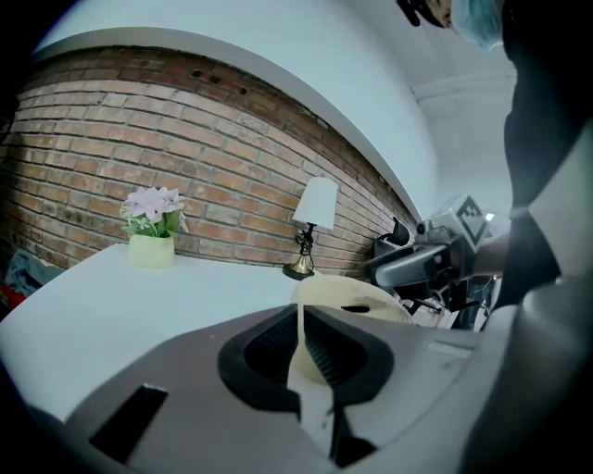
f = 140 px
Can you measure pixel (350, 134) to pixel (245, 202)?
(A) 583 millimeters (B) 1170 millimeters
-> (A)
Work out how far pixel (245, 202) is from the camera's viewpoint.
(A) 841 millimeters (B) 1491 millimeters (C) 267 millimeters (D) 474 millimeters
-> (D)
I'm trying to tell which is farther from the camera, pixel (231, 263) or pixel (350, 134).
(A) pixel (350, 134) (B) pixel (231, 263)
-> (A)
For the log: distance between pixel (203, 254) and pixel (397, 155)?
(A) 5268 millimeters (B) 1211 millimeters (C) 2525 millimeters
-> (B)
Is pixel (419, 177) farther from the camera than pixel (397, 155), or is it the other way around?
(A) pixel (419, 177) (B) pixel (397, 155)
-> (A)
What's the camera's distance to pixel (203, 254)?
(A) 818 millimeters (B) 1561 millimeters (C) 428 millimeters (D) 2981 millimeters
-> (C)
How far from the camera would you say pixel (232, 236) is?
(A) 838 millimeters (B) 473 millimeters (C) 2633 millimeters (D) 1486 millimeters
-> (B)
